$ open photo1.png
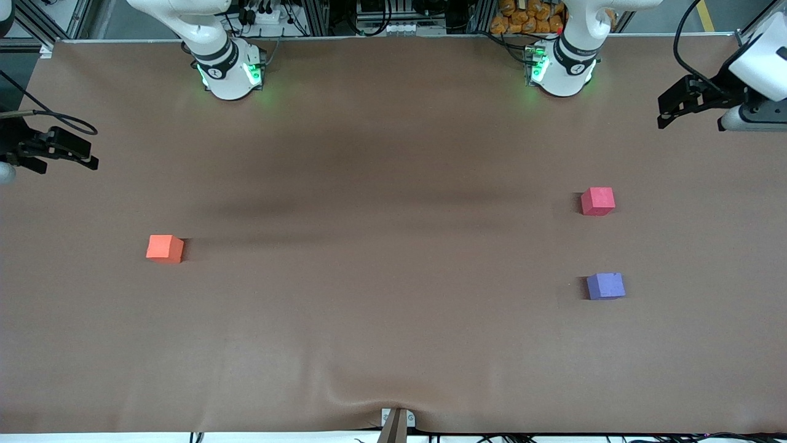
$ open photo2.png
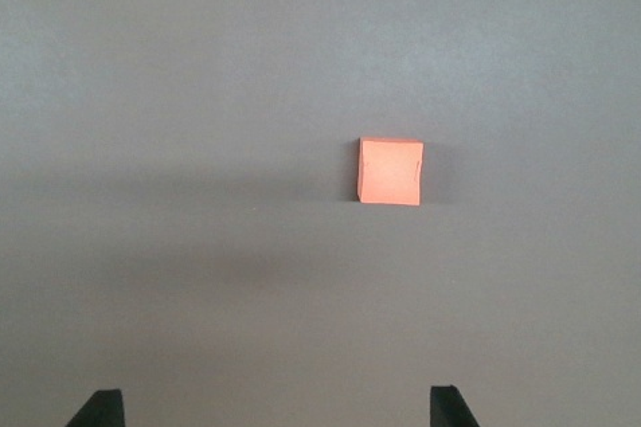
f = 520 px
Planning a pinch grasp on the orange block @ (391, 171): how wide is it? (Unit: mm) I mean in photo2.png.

69 millimetres

